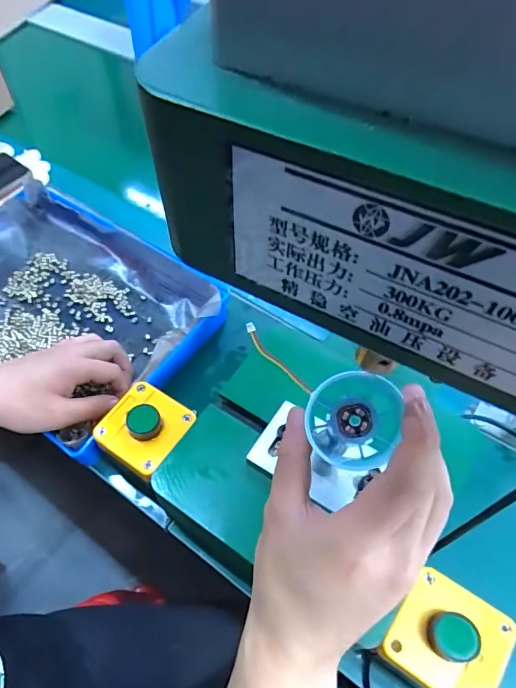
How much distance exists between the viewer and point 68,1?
0.915 meters

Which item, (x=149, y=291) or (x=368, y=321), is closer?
(x=368, y=321)

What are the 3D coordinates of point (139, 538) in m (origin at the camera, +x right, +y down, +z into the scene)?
(-0.282, 0.464, 0.983)

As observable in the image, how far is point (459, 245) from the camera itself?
82 millimetres

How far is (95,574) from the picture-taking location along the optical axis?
95.2 cm

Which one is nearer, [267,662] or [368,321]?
[368,321]

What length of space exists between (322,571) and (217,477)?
0.456ft

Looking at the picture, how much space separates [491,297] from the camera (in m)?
0.087

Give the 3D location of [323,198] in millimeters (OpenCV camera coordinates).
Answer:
(11, -26, 89)

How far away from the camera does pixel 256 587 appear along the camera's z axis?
24.3 cm

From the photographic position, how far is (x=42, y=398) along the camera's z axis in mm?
352

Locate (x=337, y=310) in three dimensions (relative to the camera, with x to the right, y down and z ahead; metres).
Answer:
(0.018, -0.007, 0.110)

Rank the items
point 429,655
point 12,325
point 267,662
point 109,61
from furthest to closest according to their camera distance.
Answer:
point 109,61 > point 12,325 > point 429,655 > point 267,662

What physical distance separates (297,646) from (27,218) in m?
0.554

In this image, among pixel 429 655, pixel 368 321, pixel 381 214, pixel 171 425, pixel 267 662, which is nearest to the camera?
pixel 381 214

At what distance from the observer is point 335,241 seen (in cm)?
9.5

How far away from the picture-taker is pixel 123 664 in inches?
16.28

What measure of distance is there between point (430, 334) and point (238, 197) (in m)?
0.050

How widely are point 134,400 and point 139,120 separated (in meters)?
0.924

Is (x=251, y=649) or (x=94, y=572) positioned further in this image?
(x=94, y=572)

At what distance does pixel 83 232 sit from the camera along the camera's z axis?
0.545 m

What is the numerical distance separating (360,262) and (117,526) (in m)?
1.078
